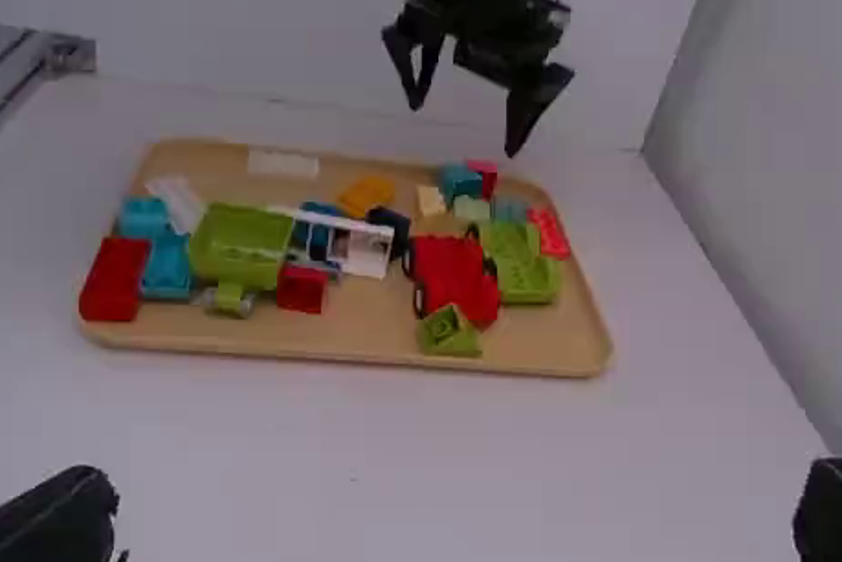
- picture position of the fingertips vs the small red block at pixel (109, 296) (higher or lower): lower
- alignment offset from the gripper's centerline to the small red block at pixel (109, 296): 23 centimeters to the left, 16 centimeters down
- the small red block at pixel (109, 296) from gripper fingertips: 43 centimeters
